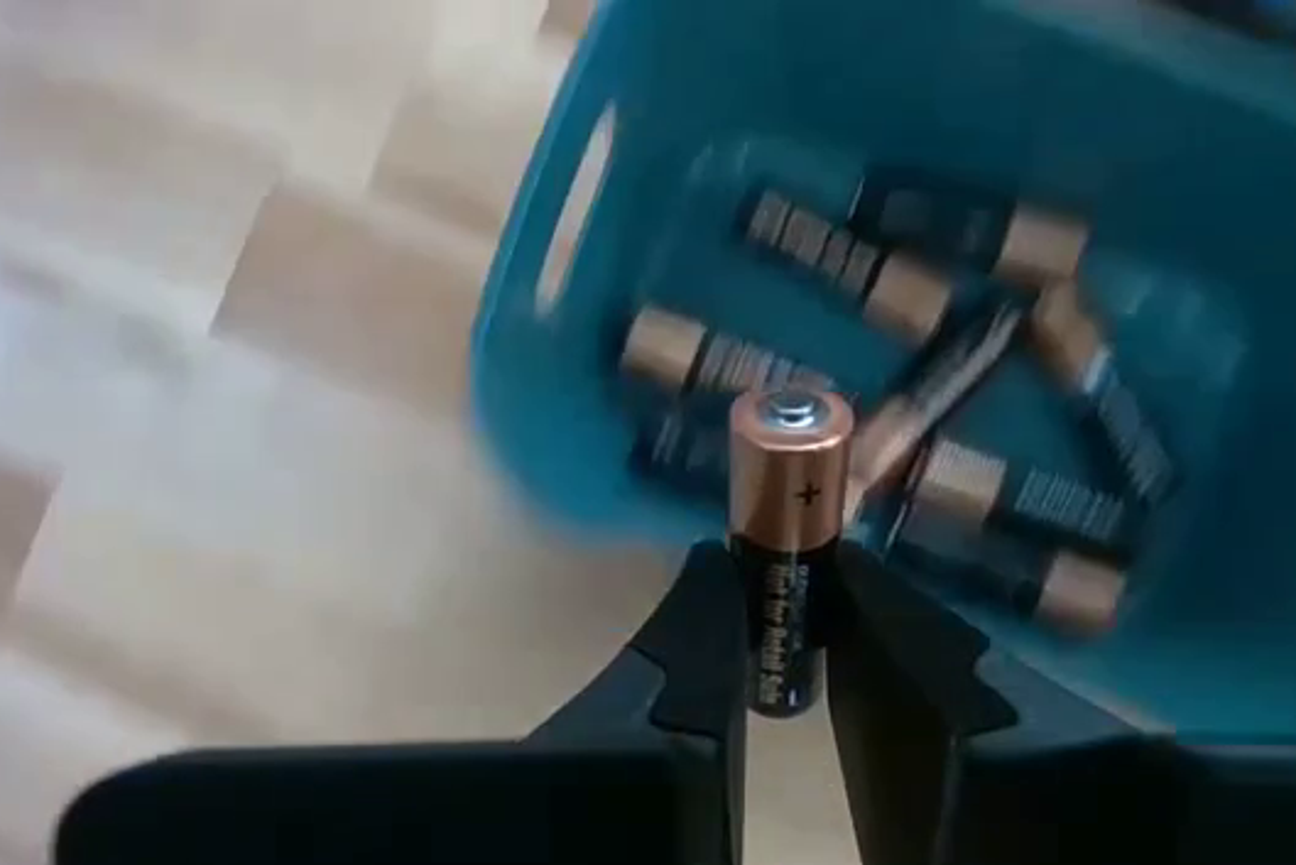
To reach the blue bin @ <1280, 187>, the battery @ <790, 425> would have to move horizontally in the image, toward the right.
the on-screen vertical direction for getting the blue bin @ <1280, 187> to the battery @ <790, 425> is down
